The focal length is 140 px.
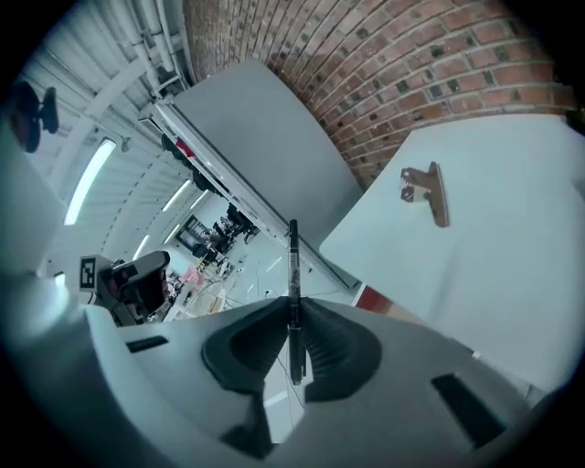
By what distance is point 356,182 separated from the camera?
2.472ft

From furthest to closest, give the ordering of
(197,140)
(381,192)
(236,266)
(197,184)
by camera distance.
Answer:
(236,266) → (197,184) → (197,140) → (381,192)

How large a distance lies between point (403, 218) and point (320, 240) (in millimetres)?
527

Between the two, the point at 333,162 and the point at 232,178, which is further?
the point at 333,162

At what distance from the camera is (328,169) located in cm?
66.5

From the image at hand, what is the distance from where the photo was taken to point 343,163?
2.280 feet

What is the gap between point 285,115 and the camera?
0.54 meters

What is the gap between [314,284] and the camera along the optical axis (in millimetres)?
1181

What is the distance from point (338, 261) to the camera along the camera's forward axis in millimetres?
236

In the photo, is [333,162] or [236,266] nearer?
[333,162]

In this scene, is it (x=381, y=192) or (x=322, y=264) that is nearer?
(x=381, y=192)

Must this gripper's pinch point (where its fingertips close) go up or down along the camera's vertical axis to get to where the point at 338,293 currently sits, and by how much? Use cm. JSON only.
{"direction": "down", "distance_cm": 43.3}

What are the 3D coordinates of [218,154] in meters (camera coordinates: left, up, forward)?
(0.302, 0.297, 0.468)

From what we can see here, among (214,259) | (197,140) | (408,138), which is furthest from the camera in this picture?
(214,259)

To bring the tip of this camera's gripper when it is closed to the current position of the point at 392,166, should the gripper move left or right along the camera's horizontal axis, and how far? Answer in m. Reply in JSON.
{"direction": "right", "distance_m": 0.281}

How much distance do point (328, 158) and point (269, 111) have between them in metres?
0.37

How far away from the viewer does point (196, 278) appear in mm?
3576

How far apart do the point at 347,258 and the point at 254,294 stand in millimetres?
1912

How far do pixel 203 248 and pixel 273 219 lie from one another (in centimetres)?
452.9

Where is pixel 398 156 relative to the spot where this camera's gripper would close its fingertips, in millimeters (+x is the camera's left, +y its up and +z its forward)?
(-319, 272, 221)

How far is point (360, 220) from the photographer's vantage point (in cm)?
26.9

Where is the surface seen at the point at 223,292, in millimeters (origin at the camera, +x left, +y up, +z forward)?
(688, -619, 1188)

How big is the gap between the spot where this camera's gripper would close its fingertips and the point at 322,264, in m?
0.68

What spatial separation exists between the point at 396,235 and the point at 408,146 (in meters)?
0.36

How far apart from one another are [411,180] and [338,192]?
54.8 centimetres

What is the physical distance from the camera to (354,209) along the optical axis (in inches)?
12.25

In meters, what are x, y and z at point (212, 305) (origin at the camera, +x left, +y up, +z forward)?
(0.779, -0.728, 1.105)
